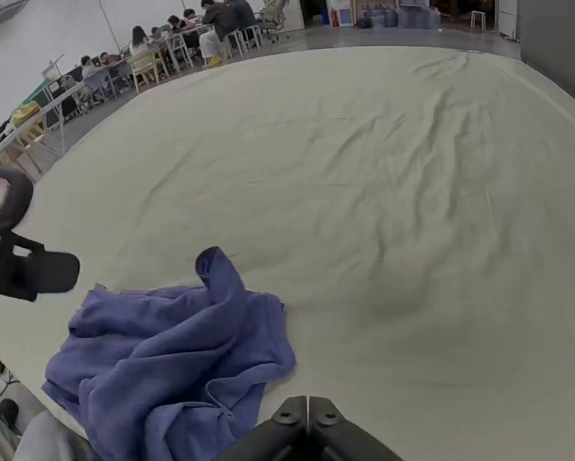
Comparing the surface at (453, 245) and the surface at (446, 124), the smaller distance from the camera belongs to the surface at (453, 245).
Of the surface at (501, 259) and the surface at (460, 155), the shallower in depth is the surface at (501, 259).
In camera coordinates, the surface at (487, 61) has a depth of 808 millimetres.
From the lens, the surface at (283, 183) is about 424 millimetres away.
Looking through the camera, the surface at (177, 249) is about 375 millimetres away.
